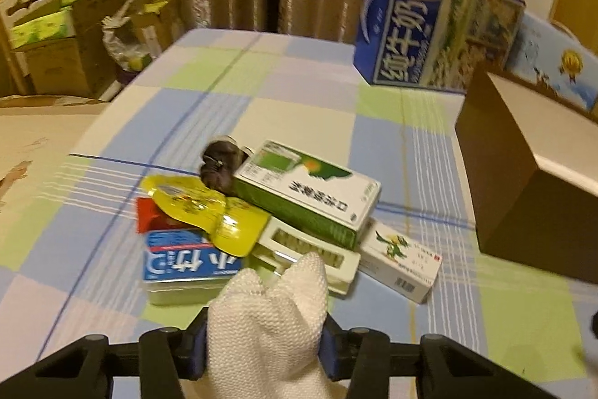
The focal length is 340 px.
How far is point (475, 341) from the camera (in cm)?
24.4
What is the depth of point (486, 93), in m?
0.325
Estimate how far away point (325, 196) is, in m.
0.265
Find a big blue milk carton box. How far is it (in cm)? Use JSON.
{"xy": [431, 23], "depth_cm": 40.6}
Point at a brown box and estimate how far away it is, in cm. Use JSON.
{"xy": [552, 179], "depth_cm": 21.0}
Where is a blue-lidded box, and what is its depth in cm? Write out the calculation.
Position in the image: (184, 269)
Endpoints: (143, 267), (243, 264)
Span in the image = sqrt((243 - 143)^2 + (267 - 264)^2) = 100 px
Actual span: about 7.6 cm
Distance from the camera = focal length * actual span / span in the image = 340 * 7.6 / 100 = 25.8 cm
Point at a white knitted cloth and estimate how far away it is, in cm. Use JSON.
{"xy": [264, 333], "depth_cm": 12.4}
